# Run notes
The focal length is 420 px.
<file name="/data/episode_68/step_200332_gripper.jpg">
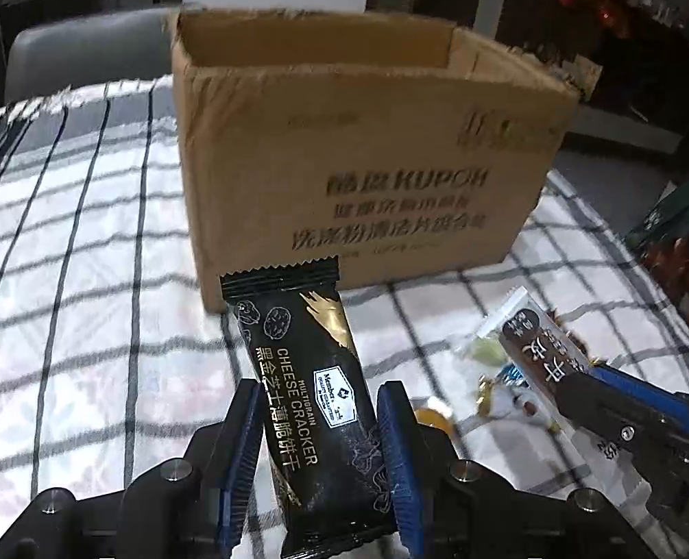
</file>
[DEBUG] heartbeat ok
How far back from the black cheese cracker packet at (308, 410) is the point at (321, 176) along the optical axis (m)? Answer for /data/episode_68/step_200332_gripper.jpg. 0.087 metres.
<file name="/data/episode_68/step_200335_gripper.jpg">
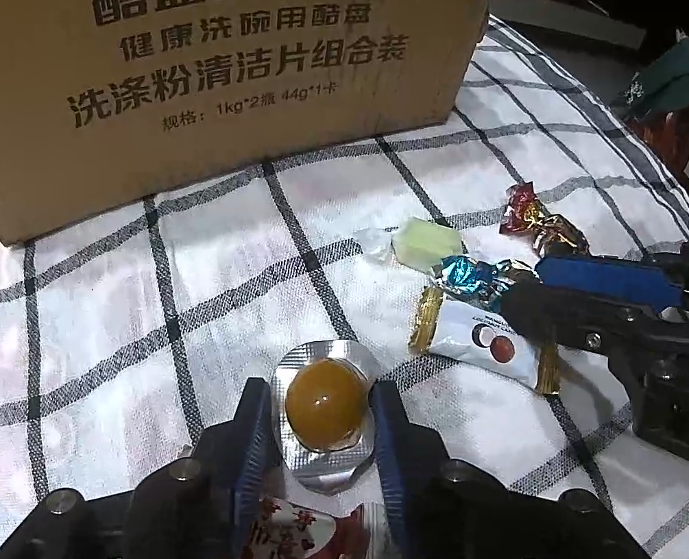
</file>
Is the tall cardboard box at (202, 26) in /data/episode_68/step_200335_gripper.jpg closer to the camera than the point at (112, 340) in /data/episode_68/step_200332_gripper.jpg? Yep.
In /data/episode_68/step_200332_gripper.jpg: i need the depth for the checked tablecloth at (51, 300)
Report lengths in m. 0.238 metres.
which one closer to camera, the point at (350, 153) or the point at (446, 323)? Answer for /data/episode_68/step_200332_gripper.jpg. The point at (350, 153).
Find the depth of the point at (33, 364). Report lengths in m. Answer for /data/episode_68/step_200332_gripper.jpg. 0.203 metres.
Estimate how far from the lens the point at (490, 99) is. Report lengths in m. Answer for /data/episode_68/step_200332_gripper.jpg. 0.199 metres.
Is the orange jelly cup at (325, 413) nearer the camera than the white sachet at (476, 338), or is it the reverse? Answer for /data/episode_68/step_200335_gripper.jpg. The orange jelly cup.
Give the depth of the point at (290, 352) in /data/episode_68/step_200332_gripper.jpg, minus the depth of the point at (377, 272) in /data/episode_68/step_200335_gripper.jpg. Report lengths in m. -0.035 metres.
